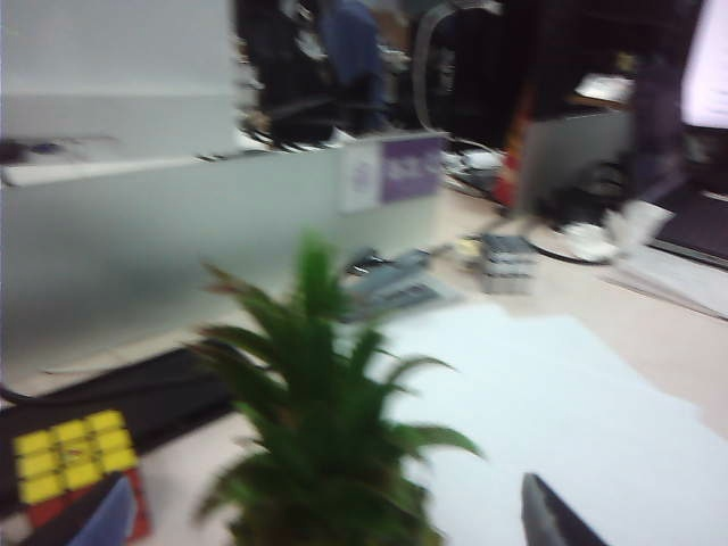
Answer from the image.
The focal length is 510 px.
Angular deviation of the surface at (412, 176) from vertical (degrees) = 1
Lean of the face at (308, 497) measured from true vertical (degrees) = 5
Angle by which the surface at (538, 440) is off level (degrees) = 2
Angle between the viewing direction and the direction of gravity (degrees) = 63
